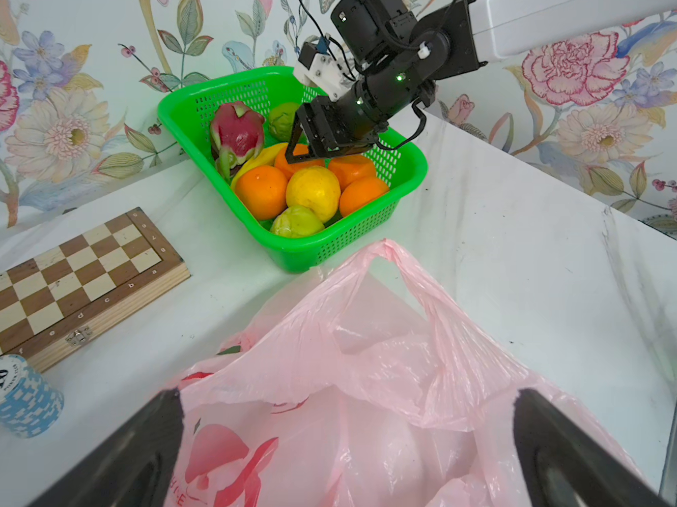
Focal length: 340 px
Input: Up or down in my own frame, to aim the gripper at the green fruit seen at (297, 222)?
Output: down
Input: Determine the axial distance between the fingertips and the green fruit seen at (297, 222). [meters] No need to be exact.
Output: 0.31
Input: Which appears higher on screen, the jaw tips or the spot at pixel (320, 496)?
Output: The jaw tips.
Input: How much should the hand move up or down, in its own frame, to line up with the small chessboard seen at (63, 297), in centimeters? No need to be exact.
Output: down by 15
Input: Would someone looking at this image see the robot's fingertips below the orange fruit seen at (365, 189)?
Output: Yep.
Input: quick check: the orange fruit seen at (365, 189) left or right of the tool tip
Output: right
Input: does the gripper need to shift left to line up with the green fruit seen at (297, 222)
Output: Yep.
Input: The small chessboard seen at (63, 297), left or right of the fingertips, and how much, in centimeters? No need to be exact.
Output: left by 30
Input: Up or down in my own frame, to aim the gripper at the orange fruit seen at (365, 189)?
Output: down
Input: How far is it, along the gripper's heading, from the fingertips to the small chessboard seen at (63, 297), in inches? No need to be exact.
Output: 9
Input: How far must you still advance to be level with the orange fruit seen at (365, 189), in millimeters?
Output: 361
